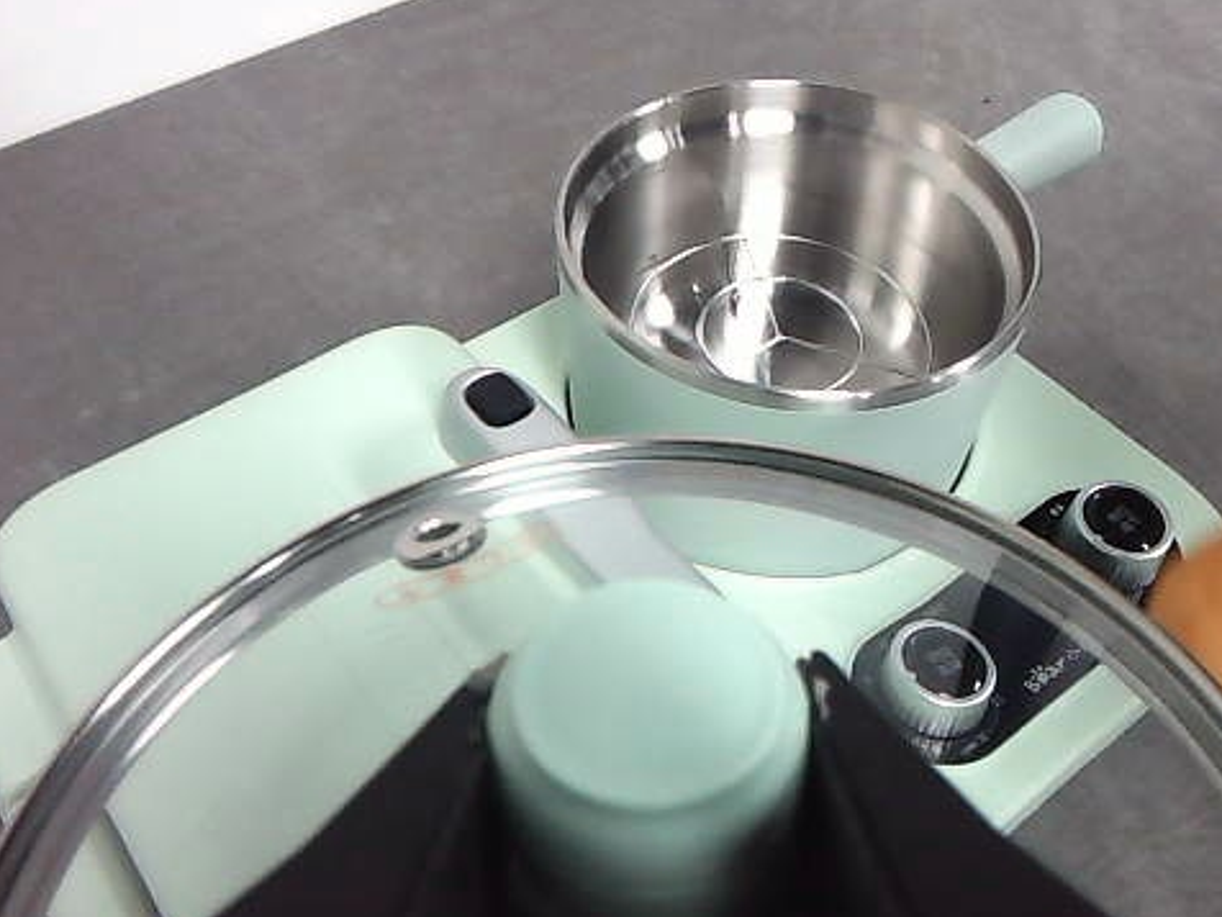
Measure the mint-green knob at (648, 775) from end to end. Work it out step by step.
Physical size ≈ 3.1 cm
Endpoints: (648, 581), (648, 915)
Size in the image = 915 - 581 = 334 px
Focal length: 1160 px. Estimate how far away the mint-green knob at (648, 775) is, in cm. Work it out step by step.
Depth = focal length * physical size / size in the image = 1160 * 3.1 / 334 = 10.8 cm
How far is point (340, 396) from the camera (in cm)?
39.7
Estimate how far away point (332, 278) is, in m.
0.56
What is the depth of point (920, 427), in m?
0.35
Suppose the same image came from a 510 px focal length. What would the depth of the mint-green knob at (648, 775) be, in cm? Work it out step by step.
Depth = focal length * physical size / size in the image = 510 * 3.1 / 334 = 4.7 cm
